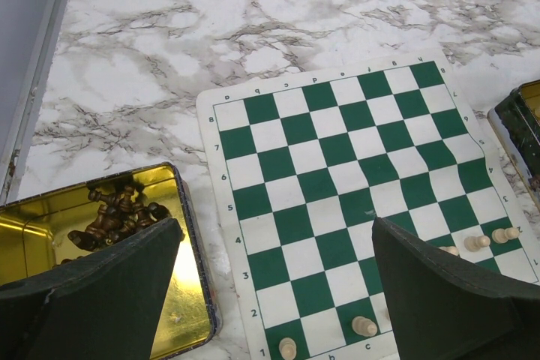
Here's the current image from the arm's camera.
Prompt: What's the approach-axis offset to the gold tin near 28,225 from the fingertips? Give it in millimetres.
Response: 94 millimeters

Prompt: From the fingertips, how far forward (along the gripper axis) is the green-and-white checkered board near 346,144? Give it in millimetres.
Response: 201 millimeters

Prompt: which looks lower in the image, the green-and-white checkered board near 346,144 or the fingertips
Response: the fingertips

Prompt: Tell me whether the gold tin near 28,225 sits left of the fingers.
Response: yes

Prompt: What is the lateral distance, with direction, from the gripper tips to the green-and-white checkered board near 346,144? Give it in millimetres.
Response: right by 75 millimeters

